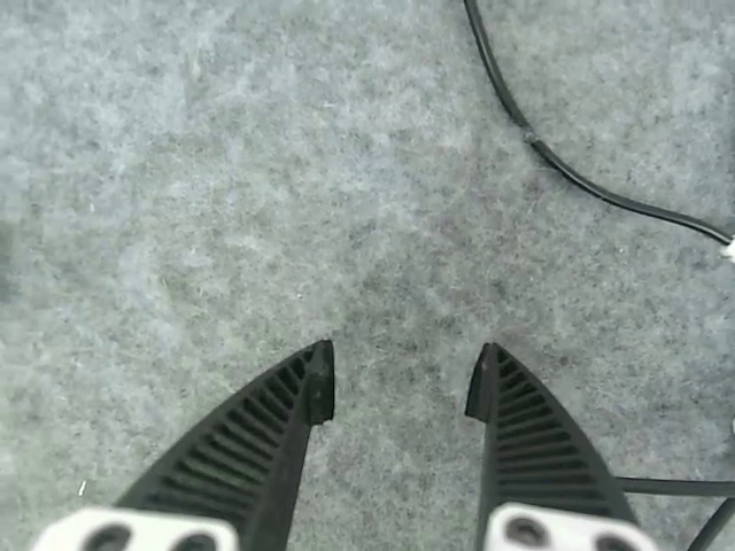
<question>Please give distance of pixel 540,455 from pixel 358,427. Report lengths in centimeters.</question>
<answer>6.8</answer>
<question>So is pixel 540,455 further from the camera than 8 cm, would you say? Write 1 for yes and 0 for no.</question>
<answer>1</answer>
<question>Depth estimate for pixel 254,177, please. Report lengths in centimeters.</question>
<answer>16.1</answer>
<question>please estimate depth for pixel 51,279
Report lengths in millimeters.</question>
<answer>158</answer>
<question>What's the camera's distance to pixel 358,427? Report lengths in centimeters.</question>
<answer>15.4</answer>
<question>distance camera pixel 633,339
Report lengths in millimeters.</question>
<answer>160</answer>
